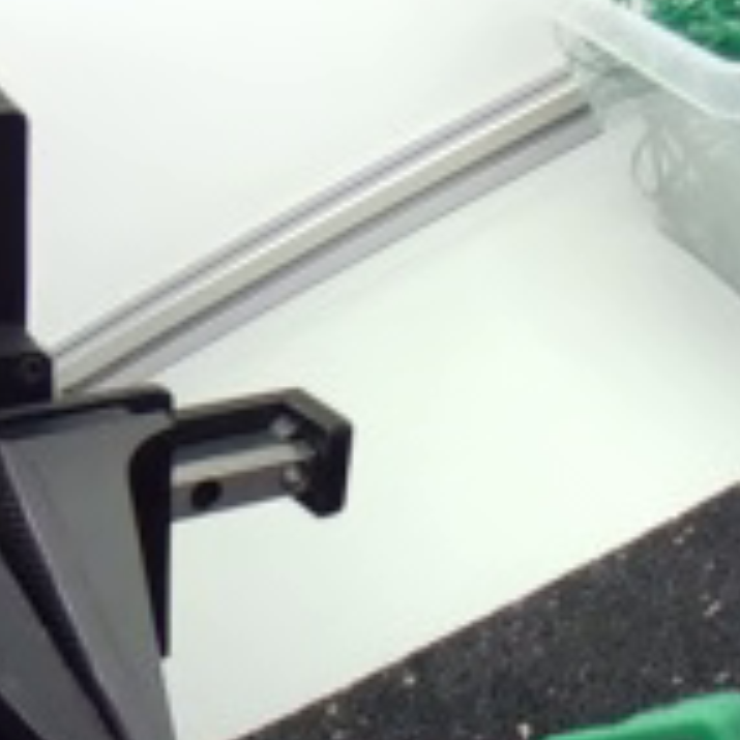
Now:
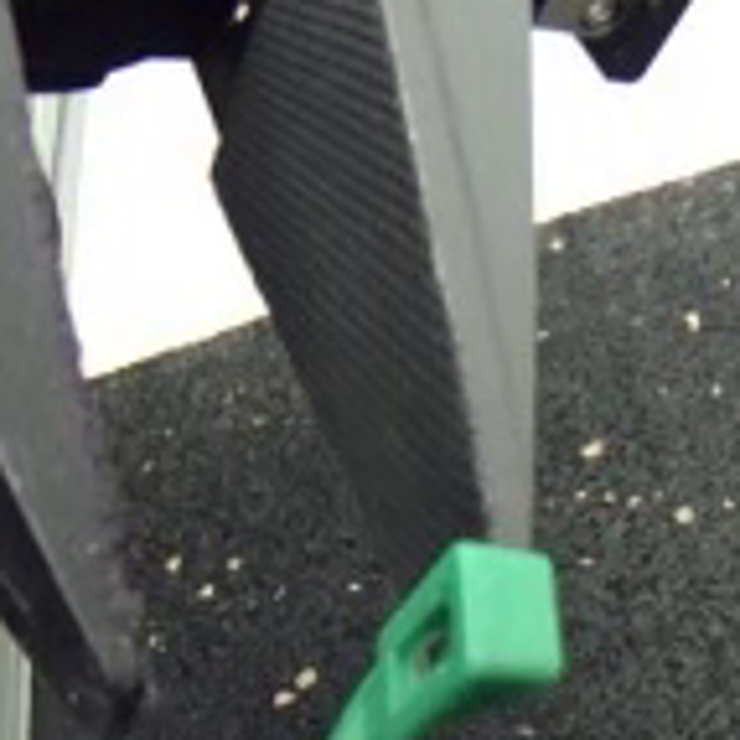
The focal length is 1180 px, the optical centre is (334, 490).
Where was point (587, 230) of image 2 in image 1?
[433, 663]
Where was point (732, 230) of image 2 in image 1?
[556, 643]
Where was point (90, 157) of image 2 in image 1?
hidden
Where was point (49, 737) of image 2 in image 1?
out of view
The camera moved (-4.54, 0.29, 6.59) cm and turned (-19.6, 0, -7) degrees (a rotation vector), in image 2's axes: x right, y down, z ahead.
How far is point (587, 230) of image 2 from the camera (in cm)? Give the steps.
Match in image 1: (433, 663)
Lens distortion: too large to triangulate
Depth by eye ≈ 38.2 cm
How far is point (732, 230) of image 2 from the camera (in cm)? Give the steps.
Match in image 1: (556, 643)
Lens distortion: too large to triangulate
Depth by eye ≈ 36.0 cm
